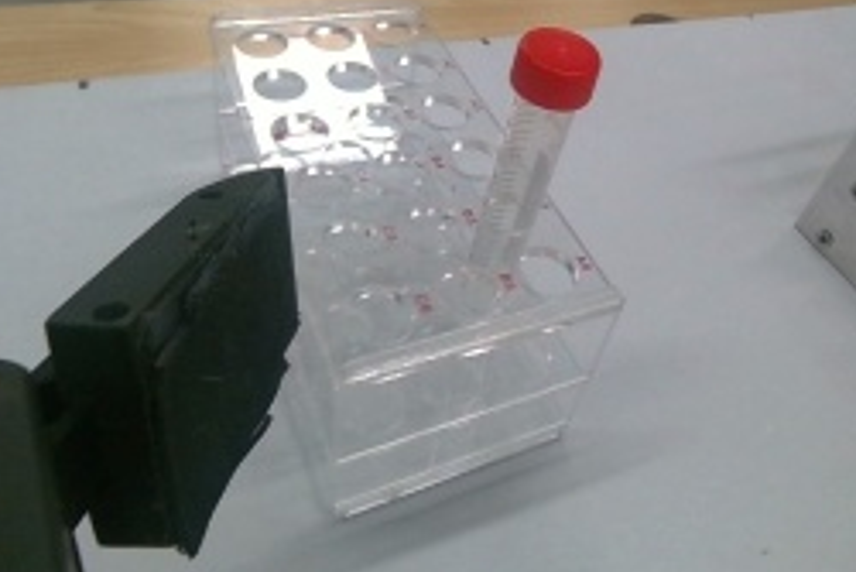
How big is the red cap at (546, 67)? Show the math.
Physical span ≈ 1.9 cm
Edge pixels: (514, 59), (594, 79)
Apparent span = √((594 − 514)² + (79 − 59)²) = 82 px
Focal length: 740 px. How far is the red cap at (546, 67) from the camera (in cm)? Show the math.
Depth = focal length × physical span / apparent span = 740 × 1.9 / 82 = 17.1 cm
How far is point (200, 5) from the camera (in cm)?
42.2
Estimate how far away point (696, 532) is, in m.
0.230
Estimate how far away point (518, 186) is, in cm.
19.8
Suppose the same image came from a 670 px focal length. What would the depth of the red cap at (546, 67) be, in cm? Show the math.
Depth = focal length × physical span / apparent span = 670 × 1.9 / 82 = 15.5 cm
